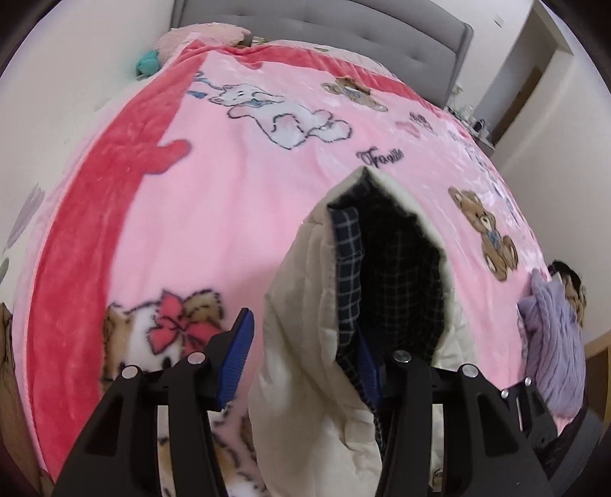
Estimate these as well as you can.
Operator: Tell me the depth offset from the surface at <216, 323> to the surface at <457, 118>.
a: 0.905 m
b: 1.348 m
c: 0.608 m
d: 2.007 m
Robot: a
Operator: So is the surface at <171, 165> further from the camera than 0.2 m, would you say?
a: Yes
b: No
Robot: a
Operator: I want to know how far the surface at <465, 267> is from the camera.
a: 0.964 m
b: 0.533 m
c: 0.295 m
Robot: c
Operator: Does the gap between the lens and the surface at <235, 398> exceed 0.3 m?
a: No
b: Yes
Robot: a
